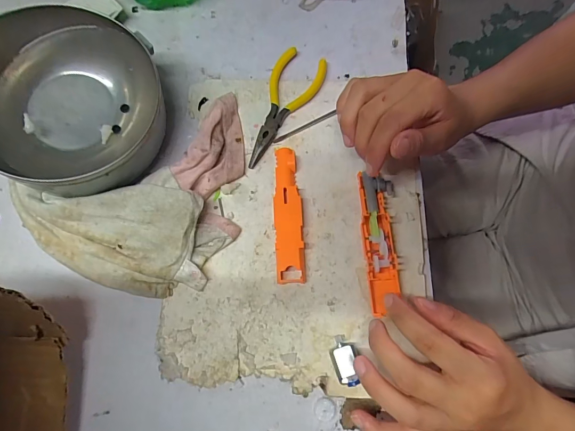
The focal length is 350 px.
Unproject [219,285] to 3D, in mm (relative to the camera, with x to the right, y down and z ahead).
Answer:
(-56, 58, 287)

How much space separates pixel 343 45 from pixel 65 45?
24.9cm

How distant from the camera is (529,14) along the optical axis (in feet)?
3.593

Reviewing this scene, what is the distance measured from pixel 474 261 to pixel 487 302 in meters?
0.047

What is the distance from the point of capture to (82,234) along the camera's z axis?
0.931 feet

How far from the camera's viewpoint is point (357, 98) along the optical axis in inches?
10.29

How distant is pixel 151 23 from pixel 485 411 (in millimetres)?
436

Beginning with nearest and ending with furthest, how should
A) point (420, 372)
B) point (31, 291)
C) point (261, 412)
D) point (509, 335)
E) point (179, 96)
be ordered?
point (420, 372) → point (261, 412) → point (31, 291) → point (179, 96) → point (509, 335)

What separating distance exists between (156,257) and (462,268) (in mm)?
337

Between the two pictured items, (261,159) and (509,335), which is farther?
(509,335)

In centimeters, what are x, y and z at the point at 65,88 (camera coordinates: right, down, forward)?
(-18.6, -10.7, 29.5)

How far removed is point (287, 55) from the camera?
34.3 cm

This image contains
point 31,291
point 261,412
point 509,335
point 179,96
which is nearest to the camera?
point 261,412

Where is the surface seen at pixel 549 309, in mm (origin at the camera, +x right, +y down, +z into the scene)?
(271, 97, 362)

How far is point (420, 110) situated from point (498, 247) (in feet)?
0.805

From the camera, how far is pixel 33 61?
11.26 inches

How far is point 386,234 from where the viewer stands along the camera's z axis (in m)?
0.284

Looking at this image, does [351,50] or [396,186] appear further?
[351,50]

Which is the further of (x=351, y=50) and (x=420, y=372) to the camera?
(x=351, y=50)

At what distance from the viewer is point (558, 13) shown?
43.96 inches

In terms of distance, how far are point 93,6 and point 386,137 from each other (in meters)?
0.335

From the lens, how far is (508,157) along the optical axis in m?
0.397

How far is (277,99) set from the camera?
1.087ft
